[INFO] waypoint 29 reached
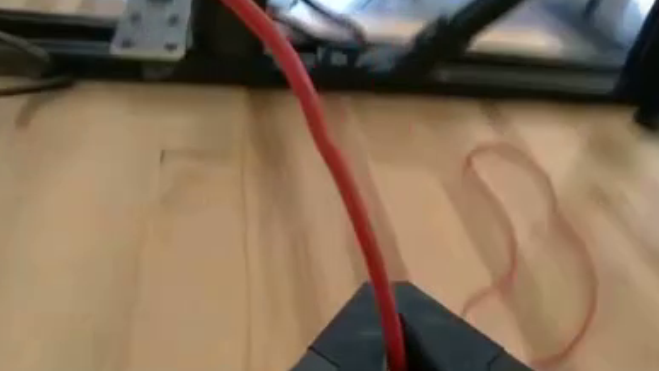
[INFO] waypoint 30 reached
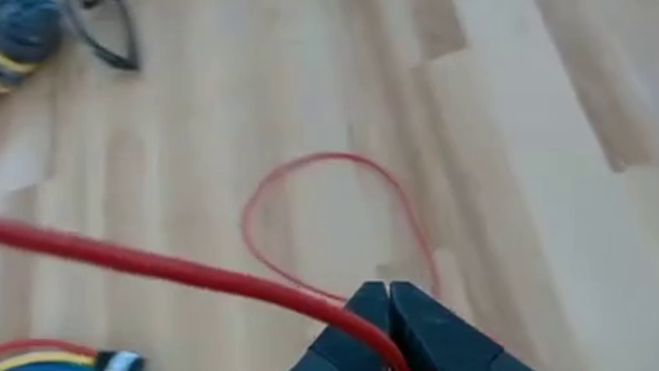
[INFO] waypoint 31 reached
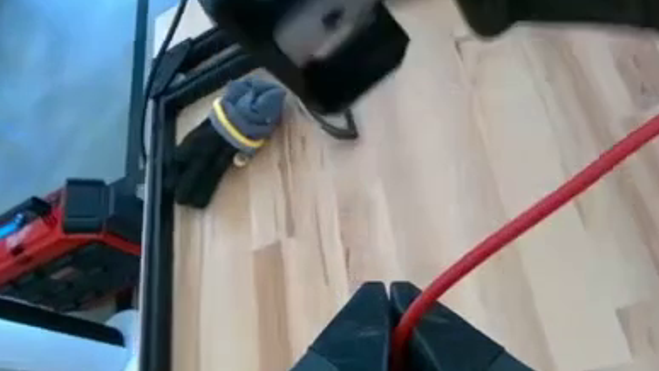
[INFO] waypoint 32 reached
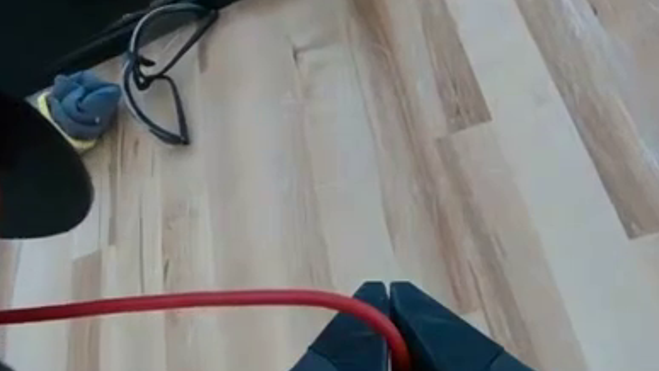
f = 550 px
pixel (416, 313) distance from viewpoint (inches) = 3.4
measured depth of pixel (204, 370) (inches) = 14.7
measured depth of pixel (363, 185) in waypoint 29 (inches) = 13.9
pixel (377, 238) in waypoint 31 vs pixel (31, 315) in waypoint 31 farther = pixel (31, 315) in waypoint 31
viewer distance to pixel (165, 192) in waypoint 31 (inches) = 23.0
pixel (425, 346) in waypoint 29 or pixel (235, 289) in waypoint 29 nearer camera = pixel (425, 346) in waypoint 29
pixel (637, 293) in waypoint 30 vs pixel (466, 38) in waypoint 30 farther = pixel (466, 38) in waypoint 30
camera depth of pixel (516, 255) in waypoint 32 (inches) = 13.0
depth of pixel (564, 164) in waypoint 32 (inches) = 13.6
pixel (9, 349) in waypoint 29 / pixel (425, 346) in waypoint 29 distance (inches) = 8.3
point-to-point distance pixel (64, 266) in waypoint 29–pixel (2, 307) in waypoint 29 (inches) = 1.3
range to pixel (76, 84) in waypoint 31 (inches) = 109.0
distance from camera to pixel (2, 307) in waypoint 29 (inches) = 9.4
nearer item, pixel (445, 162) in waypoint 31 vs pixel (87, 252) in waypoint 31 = pixel (445, 162) in waypoint 31
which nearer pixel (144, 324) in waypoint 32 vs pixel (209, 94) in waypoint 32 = pixel (144, 324) in waypoint 32
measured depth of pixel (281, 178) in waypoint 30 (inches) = 13.9
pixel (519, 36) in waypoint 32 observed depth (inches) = 15.9
